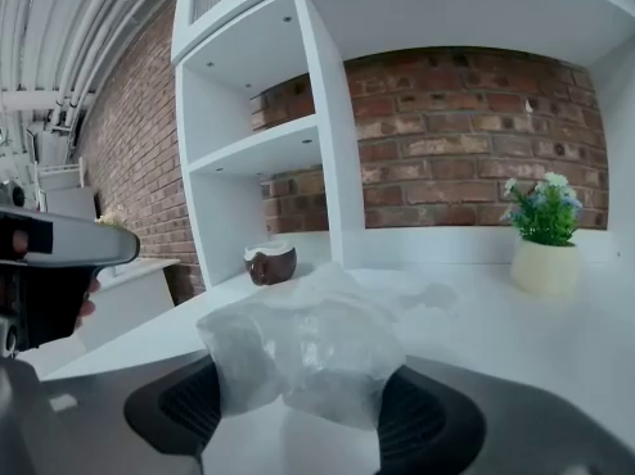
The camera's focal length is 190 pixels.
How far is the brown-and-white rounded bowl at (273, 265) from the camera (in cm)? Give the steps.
Actual size ≈ 8.8 cm
Edge pixels: (248, 271), (295, 255)
Size in pixels = √((295 − 248)² + (271 − 255)²) = 50 px
Depth = focal length × actual size ÷ size in pixels = 190 × 8.8 ÷ 50 = 33.4 cm
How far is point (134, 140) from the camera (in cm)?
88.3
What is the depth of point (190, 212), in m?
0.34
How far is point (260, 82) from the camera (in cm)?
38.5
